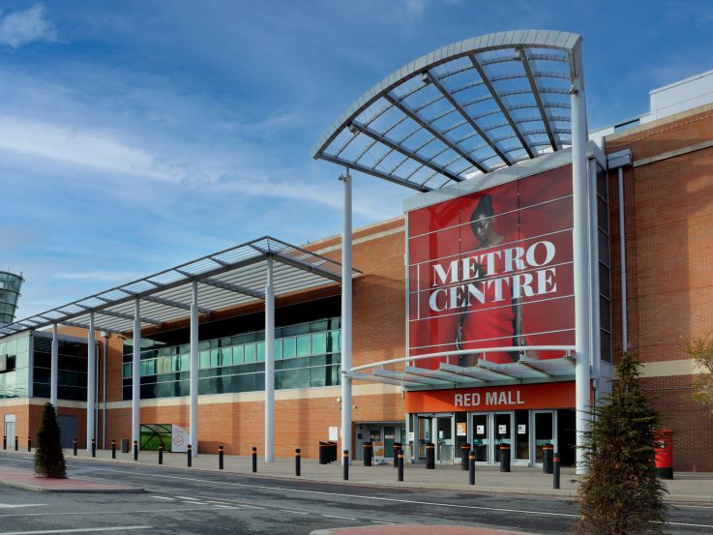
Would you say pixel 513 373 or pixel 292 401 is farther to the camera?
pixel 292 401

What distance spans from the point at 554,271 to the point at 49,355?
129ft

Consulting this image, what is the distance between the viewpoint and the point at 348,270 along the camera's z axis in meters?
32.1

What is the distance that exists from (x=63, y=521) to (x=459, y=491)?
10.6 m

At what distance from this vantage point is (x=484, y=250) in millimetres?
30177

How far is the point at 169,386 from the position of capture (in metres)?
48.2

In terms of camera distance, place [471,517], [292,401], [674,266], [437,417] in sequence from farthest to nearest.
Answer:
[292,401] → [437,417] → [674,266] → [471,517]

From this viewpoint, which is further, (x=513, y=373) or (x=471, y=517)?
(x=513, y=373)

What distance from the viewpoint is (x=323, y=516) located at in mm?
13300

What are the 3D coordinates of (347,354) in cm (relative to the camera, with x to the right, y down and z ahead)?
(-35, 346, 3150)

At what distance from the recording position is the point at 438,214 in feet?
106

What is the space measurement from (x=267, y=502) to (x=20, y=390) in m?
43.6

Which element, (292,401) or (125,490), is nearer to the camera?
(125,490)

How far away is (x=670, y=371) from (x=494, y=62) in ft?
37.8

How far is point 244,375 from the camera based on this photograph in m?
42.5

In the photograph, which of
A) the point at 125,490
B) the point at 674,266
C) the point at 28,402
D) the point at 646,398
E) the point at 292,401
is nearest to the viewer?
the point at 646,398

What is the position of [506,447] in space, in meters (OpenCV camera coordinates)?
(4.79, 5.75, 25.35)

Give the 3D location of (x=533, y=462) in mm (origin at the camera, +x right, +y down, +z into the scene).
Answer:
(6274, 6927, 28145)

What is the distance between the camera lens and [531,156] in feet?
98.5

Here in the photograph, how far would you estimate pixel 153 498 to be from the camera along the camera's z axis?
16.2 metres

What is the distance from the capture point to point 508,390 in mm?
29075

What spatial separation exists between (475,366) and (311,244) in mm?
13773

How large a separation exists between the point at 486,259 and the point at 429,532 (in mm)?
20586
